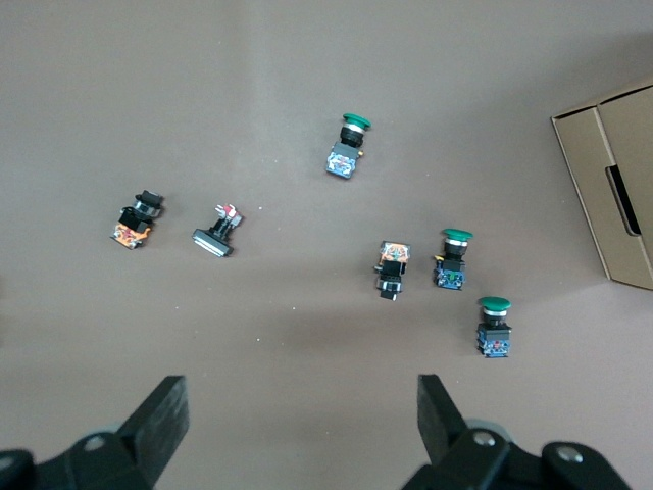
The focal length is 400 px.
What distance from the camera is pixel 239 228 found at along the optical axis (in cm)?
53.3

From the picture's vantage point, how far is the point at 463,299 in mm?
545

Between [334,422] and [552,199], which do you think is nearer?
[552,199]

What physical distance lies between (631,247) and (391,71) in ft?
1.20

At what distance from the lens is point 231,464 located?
572 millimetres

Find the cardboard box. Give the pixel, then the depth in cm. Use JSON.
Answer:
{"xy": [612, 195], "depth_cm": 46.8}

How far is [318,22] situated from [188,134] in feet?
0.73

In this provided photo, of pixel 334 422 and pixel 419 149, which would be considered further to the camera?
pixel 334 422

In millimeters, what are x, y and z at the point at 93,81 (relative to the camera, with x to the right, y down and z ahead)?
(-309, -217, 512)

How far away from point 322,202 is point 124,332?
331 millimetres

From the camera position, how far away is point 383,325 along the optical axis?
0.55 metres

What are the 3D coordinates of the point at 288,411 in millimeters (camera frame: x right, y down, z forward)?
(-58, 236, 563)

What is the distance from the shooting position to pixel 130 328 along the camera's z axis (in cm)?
54.8

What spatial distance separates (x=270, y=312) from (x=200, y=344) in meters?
0.11

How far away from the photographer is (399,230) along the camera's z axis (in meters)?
0.53

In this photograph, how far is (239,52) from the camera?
20.03 inches

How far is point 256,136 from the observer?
52.0 cm
